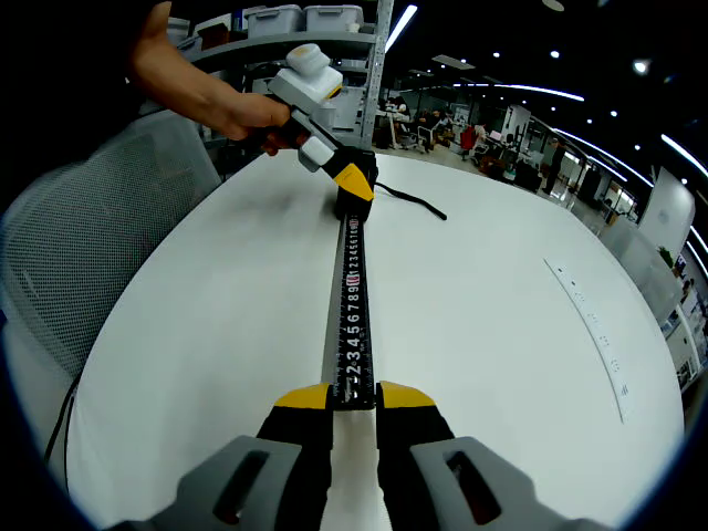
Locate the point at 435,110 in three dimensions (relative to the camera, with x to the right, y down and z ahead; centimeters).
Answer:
(196.8, -410.2, 459.1)

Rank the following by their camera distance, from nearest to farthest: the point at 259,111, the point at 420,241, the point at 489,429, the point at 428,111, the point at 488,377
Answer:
the point at 489,429 < the point at 488,377 < the point at 259,111 < the point at 420,241 < the point at 428,111

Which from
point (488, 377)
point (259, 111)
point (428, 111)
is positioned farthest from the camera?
point (428, 111)

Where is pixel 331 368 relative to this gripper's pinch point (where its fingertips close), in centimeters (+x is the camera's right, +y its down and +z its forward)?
(-2.2, 0.7, 3.2)

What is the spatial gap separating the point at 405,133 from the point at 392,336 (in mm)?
4924

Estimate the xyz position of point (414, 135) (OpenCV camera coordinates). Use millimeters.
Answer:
(1183, -2844, 4126)

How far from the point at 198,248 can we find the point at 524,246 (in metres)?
0.50

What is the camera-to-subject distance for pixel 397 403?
0.08 meters

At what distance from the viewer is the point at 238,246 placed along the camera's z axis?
24.6 centimetres

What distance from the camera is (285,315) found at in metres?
0.19

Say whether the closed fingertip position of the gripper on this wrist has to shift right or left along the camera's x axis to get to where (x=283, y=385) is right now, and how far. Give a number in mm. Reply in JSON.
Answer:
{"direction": "left", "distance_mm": 54}

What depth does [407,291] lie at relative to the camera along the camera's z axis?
0.732 feet

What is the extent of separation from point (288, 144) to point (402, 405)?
300mm

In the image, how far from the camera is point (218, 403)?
122 millimetres

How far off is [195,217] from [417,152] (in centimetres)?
474.9

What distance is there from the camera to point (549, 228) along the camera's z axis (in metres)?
0.44

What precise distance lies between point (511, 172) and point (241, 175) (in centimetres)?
518.2

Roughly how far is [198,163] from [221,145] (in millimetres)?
870

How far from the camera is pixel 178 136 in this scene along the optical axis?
26.5 centimetres

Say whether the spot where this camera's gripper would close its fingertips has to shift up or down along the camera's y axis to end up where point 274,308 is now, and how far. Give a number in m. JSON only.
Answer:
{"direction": "up", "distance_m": 0.032}

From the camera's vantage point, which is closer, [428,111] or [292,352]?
[292,352]

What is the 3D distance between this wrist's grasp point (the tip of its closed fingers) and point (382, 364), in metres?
0.04

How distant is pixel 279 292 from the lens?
203 millimetres

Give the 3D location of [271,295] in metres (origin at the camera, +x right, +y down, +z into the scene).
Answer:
(-0.077, 0.020, 0.200)

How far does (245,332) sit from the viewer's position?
0.17 metres

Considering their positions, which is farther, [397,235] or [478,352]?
[397,235]

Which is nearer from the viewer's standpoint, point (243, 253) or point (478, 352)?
point (478, 352)
